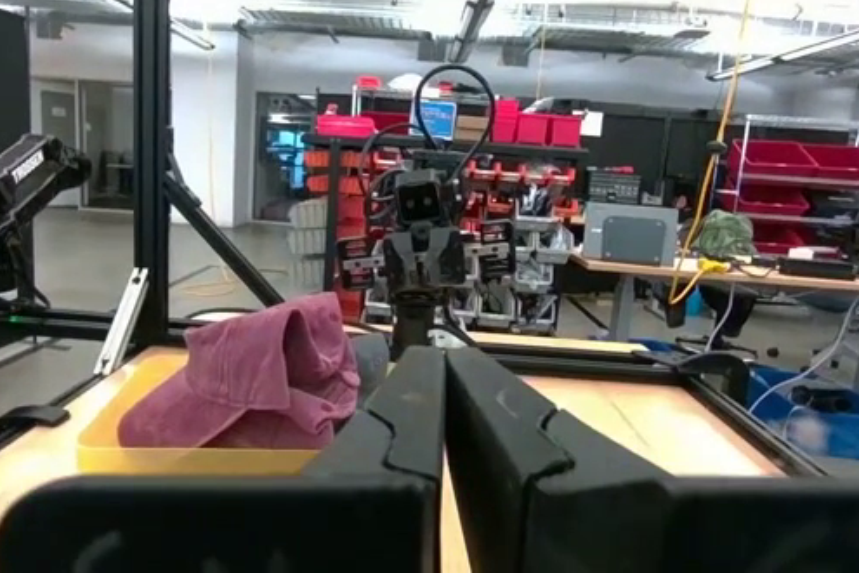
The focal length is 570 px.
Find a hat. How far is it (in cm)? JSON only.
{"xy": [257, 393], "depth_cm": 37.3}
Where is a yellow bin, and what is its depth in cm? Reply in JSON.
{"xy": [103, 457], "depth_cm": 37.4}
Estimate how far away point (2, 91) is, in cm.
240.7
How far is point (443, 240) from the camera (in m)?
0.550
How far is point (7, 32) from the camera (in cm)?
243.3
